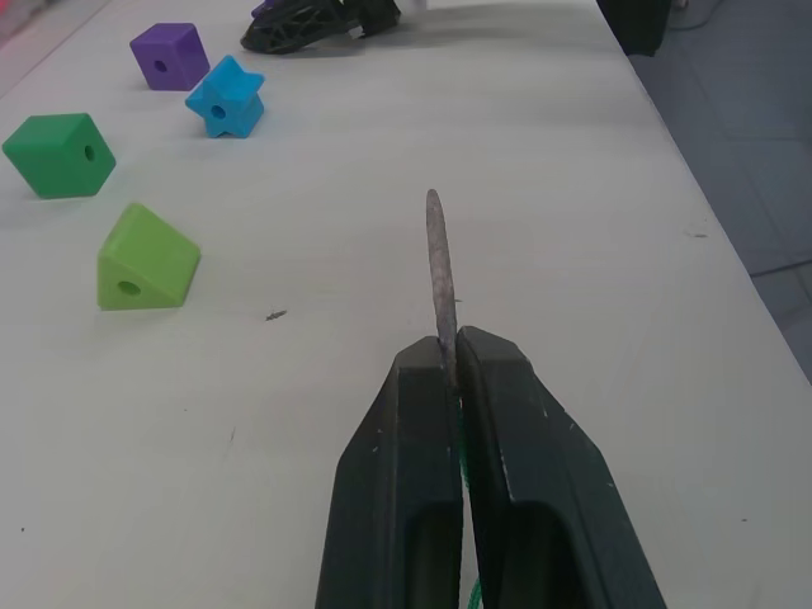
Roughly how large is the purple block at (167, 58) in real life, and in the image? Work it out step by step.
Actual size: about 3.8 cm
Endpoints: (141, 69), (201, 45)
Size in pixels = sqrt((201 - 141)^2 + (69 - 45)^2) = 65 px
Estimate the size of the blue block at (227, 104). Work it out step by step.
Actual size: about 3.8 cm
Endpoints: (207, 128), (254, 74)
Size in pixels = sqrt((254 - 207)^2 + (128 - 74)^2) = 72 px
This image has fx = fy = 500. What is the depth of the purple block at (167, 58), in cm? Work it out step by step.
Depth = focal length * actual size / size in pixels = 500 * 3.8 / 65 = 29.2 cm
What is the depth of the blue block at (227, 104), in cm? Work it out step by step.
Depth = focal length * actual size / size in pixels = 500 * 3.8 / 72 = 26.4 cm
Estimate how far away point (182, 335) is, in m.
0.177
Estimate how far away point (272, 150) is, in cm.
25.1
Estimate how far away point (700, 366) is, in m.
0.151
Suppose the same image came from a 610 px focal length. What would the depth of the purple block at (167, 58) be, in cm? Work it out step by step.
Depth = focal length * actual size / size in pixels = 610 * 3.8 / 65 = 35.7 cm
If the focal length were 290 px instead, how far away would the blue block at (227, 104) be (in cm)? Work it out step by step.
Depth = focal length * actual size / size in pixels = 290 * 3.8 / 72 = 15.3 cm
